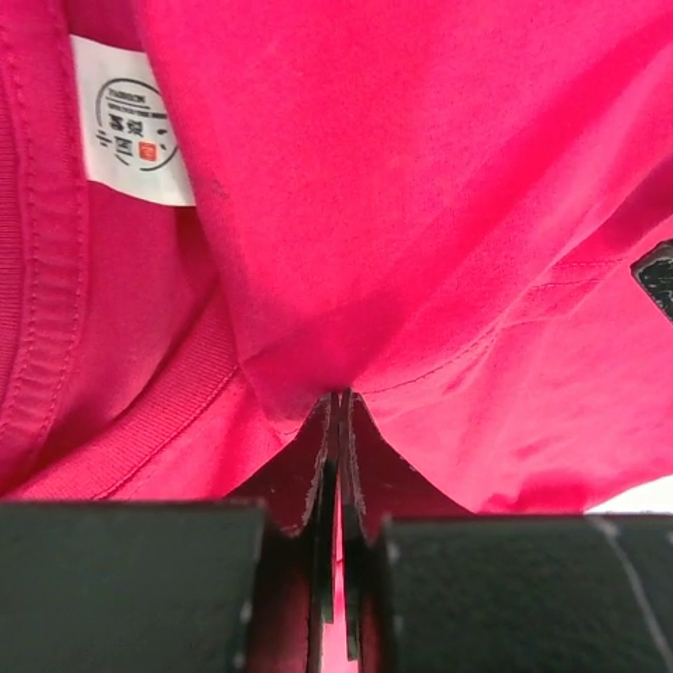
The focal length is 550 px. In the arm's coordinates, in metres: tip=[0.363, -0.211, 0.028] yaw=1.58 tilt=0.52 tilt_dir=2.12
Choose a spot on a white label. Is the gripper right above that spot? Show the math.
White label: pixel (129, 143)
Spot straight below the gripper: (321, 382)
Gap right in the picture ≈ -0.037 m
Gap up in the picture ≈ 0.073 m
Picture right, in the arm's axes = (cos(yaw), sin(yaw)) = (cos(1.58), sin(1.58)) = (-0.009, 1.000)
Picture up, in the arm's axes = (-sin(yaw), cos(yaw)) = (-1.000, -0.009)
Move = gap right × picture right + gap up × picture up = -0.037 × (-0.009, 1.000) + 0.073 × (-1.000, -0.009) = (-0.073, -0.038) m
Goal = tip + move = (0.363, -0.211) + (-0.073, -0.038) = (0.290, -0.249) m
Distance to move = √((-0.073)² + (-0.038)²) = 0.082 m
Lined up (within 0.02 m)? 0.082 ≥ 0.02, so no
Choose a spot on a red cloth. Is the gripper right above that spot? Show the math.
Red cloth: pixel (435, 182)
Spot straight below the gripper: (321, 382)
Gap right in the picture ≈ 0.031 m
Gap up in the picture ≈ 0.054 m
Picture right, in the arm's axes = (cos(yaw), sin(yaw)) = (cos(1.58), sin(1.58)) = (-0.009, 1.000)
Picture up, in the arm's axes = (-sin(yaw), cos(yaw)) = (-1.000, -0.009)
Move = gap right × picture right + gap up × picture up = 0.031 × (-0.009, 1.000) + 0.054 × (-1.000, -0.009) = (-0.054, 0.031) m
Goal = tip + move = (0.363, -0.211) + (-0.054, 0.031) = (0.309, -0.180) m
Distance to move = √((-0.054)² + 0.031²) = 0.062 m
Lined up (within 0.02 m)? 0.062 ≥ 0.02, so no
